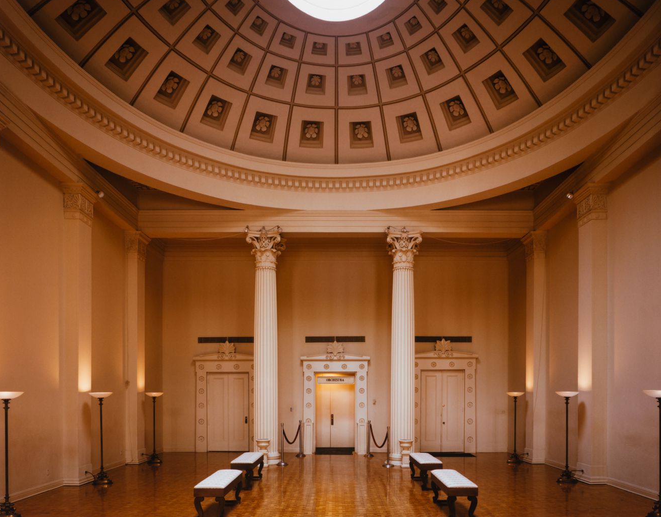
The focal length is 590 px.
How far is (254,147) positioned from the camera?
1662 centimetres

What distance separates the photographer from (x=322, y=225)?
16.8 meters

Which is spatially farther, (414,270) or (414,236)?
(414,270)

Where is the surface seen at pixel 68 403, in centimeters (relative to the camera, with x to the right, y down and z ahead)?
(-554, 307, 1260)

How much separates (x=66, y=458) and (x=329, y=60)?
11.5 m

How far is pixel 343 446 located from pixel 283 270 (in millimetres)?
6138

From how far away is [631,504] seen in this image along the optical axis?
10.4 metres

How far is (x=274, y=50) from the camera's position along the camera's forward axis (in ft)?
50.2

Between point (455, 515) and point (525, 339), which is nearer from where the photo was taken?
point (455, 515)

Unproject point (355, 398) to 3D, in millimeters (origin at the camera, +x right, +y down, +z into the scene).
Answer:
(813, 4585, 19442)

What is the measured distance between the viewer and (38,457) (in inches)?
453

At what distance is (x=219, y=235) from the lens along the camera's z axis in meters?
17.4

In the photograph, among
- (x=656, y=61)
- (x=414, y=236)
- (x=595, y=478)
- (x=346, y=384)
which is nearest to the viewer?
(x=656, y=61)

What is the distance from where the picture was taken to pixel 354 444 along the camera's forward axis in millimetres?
19440

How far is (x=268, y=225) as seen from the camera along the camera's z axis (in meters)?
16.8

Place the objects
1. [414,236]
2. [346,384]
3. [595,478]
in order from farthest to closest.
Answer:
[346,384]
[414,236]
[595,478]

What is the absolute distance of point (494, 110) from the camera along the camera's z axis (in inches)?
584

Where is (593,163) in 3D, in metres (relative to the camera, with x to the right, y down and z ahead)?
(5.73, -2.07, 12.85)

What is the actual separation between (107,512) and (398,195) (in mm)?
10510

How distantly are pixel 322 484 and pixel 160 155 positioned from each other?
8.64 meters

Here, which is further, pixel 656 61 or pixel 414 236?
pixel 414 236

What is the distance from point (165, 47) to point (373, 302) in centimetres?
1038

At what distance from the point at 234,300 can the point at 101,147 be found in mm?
8524
